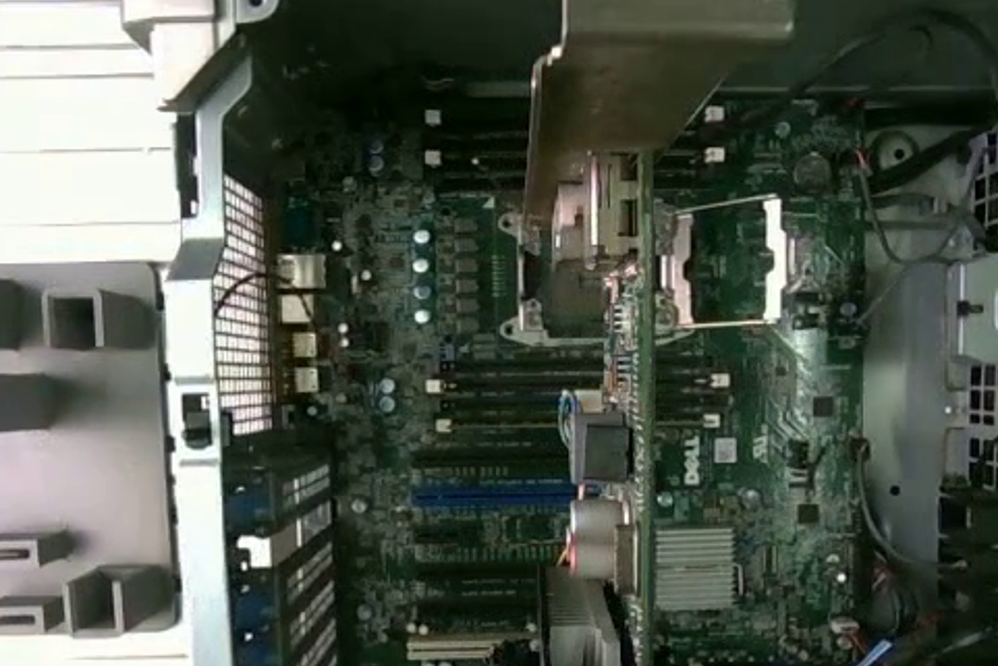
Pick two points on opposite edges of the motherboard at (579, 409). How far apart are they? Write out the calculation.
Actual size ≈ 29.4 cm
Endpoints: (312, 415), (858, 403)
Size in the image = √((858 − 312)² + (415 − 403)²) = 546 px
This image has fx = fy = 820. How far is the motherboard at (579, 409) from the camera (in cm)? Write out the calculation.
Depth = focal length × actual size ÷ size in the image = 820 × 29.4 ÷ 546 = 44.2 cm
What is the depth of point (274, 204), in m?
0.41
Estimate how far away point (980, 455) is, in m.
0.44
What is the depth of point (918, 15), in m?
0.32
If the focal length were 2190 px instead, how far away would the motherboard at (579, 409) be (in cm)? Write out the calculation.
Depth = focal length × actual size ÷ size in the image = 2190 × 29.4 ÷ 546 = 117.9 cm
